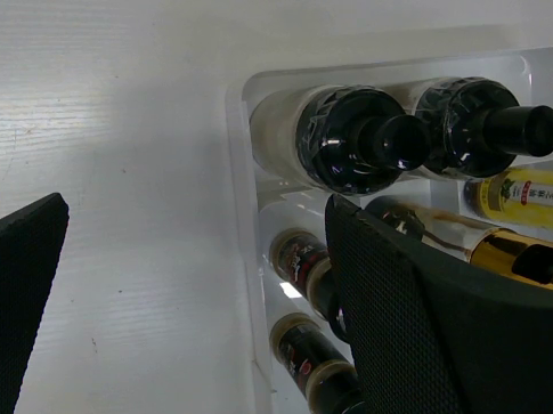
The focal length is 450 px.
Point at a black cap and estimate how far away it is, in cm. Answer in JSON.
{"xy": [521, 129], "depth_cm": 21.0}
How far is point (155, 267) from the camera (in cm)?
32.4
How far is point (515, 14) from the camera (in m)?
0.370
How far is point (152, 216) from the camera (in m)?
0.322
